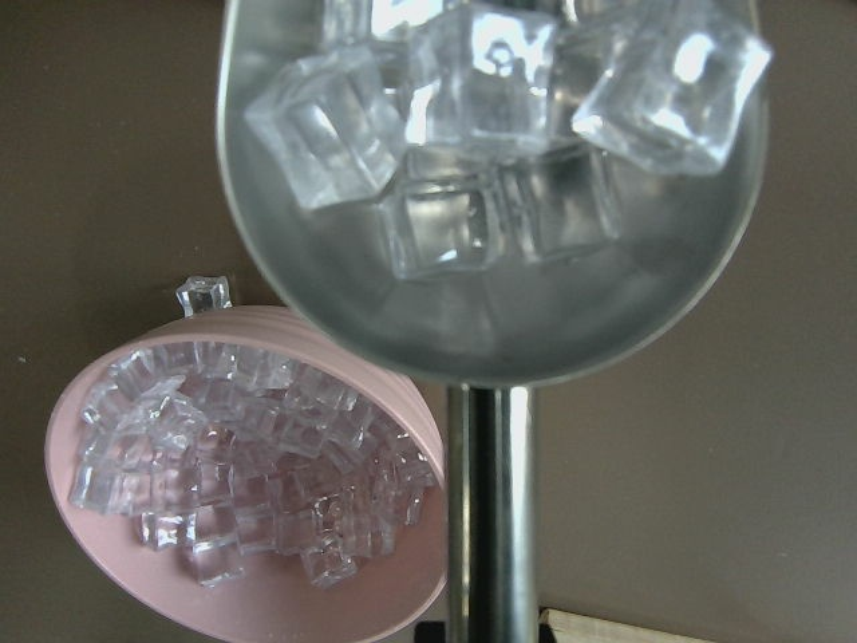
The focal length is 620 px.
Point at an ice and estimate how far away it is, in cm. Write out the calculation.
Position in the image: (664, 113)
Endpoints: (620, 56), (741, 114)
Span in pixels = sqrt((741 - 620)^2 + (114 - 56)^2) = 134 px
Actual span: about 2.4 cm
Depth = focal length * actual span / span in pixels = 620 * 2.4 / 134 = 11.1 cm
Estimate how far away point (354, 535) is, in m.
0.354
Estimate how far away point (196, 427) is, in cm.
31.8
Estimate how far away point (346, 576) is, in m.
0.359
